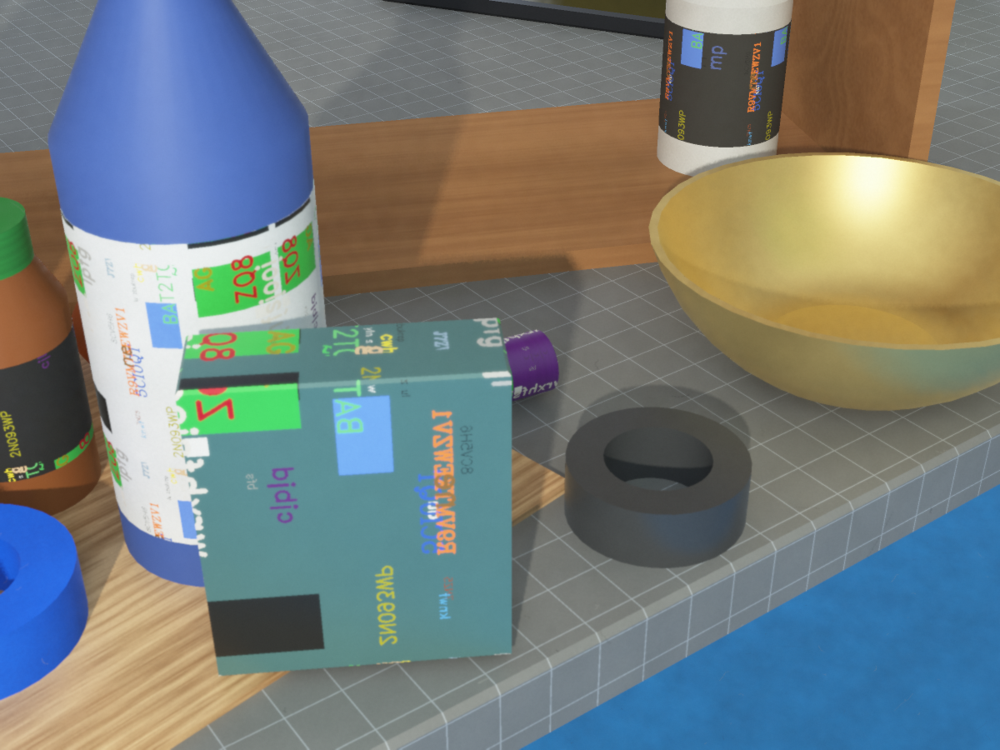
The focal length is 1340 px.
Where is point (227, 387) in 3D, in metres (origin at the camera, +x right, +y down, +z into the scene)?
(-0.060, 0.003, 0.297)

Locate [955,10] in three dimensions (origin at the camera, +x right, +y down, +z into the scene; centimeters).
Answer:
(28.0, -22.4, 82.7)

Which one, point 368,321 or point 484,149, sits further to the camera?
point 484,149

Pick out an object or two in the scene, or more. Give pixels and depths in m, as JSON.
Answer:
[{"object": "bowl", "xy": [841, 274], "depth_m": 0.511}, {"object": "box", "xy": [351, 492], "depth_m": 0.315}]

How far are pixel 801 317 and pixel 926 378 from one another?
96mm

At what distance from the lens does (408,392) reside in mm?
302

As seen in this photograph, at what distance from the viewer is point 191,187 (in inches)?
12.16

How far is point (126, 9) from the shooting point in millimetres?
304

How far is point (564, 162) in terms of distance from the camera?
606mm

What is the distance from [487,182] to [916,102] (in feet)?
0.592

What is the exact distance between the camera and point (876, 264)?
1.674ft

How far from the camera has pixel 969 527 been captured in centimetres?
181.1

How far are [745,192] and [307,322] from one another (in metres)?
0.221

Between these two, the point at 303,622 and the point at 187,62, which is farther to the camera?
the point at 303,622

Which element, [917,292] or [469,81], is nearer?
[917,292]

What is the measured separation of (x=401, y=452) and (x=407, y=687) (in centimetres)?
6.9

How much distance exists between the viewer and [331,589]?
1.081 ft

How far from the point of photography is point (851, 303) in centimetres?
50.2
